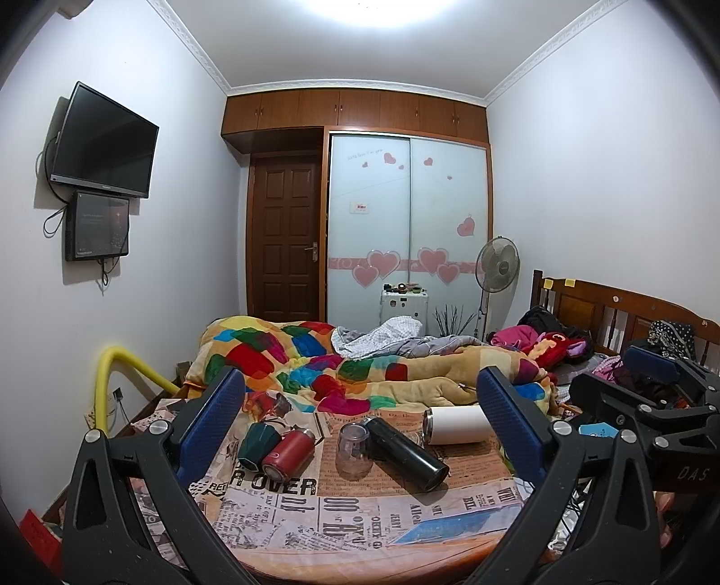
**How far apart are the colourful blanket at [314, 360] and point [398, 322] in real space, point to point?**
48.3 cm

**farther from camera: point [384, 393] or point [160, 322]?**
point [160, 322]

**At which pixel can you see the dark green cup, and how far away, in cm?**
[256, 443], 43.6 cm

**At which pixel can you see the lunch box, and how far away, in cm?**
no lunch box in this image

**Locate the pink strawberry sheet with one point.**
no pink strawberry sheet visible

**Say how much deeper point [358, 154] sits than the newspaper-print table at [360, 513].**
191.0 cm

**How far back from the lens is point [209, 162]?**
199.0 cm

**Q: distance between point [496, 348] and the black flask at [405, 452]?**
65.5 cm

